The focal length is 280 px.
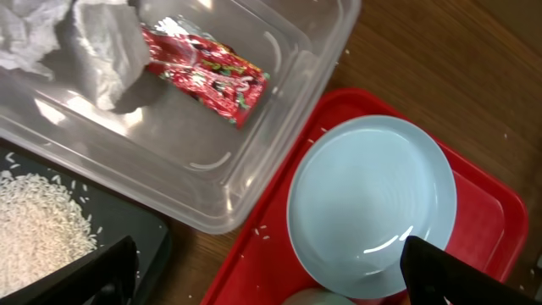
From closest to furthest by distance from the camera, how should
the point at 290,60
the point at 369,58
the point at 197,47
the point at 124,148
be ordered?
the point at 197,47, the point at 124,148, the point at 290,60, the point at 369,58

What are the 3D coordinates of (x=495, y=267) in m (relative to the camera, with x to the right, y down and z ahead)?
(0.268, 0.136, 0.324)

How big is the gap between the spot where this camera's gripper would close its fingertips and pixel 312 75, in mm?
121

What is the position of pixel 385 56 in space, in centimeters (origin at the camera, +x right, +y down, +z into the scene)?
(12.3, -10.4, 29.4)

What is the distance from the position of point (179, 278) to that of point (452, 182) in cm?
29.7

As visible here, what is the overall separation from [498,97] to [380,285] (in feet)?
0.851

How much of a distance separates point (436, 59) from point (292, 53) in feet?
0.555

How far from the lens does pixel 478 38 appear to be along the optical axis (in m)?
0.314

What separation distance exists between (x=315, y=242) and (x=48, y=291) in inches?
9.85

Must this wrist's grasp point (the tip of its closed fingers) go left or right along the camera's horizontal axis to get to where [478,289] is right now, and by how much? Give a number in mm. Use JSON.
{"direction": "right", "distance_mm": 48}

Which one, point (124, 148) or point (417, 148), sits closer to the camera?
point (124, 148)

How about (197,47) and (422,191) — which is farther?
(422,191)

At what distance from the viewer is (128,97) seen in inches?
9.72

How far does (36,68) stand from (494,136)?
465mm

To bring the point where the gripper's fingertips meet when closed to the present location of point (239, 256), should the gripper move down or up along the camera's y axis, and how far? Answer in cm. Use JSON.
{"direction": "down", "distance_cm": 6.9}

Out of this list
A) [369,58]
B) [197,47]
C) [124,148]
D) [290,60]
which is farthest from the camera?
[369,58]

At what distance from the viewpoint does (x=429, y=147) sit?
0.949 feet

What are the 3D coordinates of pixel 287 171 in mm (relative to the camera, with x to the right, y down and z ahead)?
(16, 18, 277)

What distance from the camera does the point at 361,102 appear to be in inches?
11.11

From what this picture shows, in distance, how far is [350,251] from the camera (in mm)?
290

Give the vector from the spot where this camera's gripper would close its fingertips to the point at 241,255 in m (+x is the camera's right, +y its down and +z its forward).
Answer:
(-0.028, 0.068, 0.178)

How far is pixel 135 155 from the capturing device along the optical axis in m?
0.250

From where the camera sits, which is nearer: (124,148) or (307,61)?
(124,148)

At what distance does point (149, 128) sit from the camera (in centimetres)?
25.1

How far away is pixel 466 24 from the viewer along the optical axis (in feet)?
1.019

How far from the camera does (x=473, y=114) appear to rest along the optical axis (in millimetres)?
317

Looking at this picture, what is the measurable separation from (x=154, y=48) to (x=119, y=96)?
0.049m
